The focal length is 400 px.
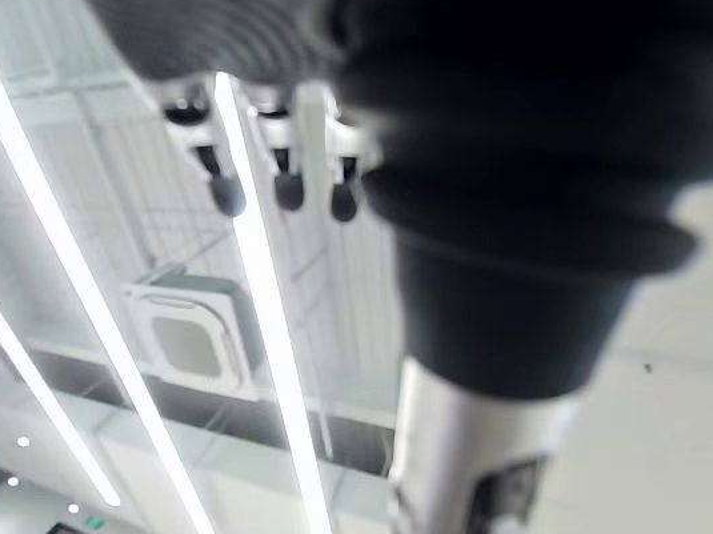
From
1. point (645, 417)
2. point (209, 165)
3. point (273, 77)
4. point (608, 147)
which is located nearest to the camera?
point (608, 147)

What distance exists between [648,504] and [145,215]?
243.4 centimetres

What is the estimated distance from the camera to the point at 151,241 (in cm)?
198.5

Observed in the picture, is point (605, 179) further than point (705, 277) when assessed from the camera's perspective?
No

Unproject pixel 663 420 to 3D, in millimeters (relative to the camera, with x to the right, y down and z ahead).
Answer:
(1023, 513, 1356)

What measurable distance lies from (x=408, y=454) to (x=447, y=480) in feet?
0.039

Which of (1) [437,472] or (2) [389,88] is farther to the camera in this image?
(1) [437,472]

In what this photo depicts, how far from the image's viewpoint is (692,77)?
45mm

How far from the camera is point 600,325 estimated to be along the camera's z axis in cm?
8.3

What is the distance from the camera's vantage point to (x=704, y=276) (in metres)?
1.152

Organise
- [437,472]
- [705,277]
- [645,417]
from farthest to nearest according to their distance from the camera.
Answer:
[645,417] → [705,277] → [437,472]

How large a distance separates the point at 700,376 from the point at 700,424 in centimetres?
19.1

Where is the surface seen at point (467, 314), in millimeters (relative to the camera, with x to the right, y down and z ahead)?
(16, 7, 58)

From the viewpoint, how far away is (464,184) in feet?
0.168

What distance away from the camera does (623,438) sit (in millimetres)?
1427

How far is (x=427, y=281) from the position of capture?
61mm

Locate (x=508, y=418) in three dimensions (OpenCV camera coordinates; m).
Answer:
(0.024, 0.024, 0.064)

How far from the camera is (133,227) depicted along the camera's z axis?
1983 mm

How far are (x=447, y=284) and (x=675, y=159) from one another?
3.0 centimetres

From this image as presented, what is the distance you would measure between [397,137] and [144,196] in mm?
2112

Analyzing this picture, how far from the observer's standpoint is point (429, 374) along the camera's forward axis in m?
0.067

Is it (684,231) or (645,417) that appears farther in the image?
(645,417)

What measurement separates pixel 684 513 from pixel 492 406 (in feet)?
6.687
